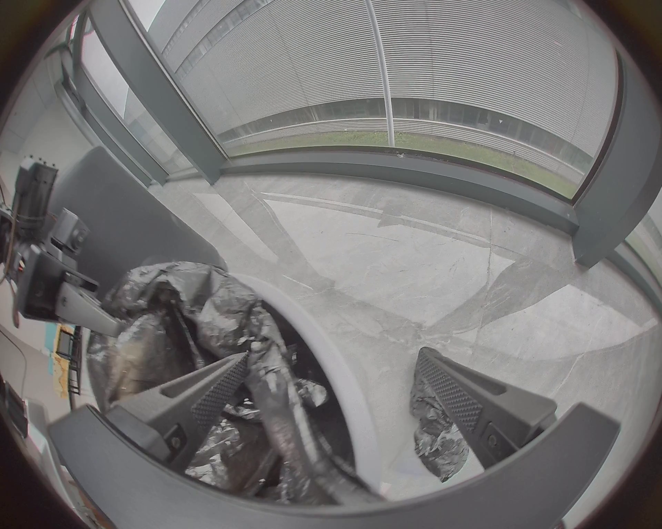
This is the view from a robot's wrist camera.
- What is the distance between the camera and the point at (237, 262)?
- 18.3 in.
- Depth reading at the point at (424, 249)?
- 13.3 in.
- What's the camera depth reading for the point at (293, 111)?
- 18.2 in.
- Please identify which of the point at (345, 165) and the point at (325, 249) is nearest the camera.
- The point at (325, 249).
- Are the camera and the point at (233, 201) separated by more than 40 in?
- No.
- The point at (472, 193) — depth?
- 13.6 in.
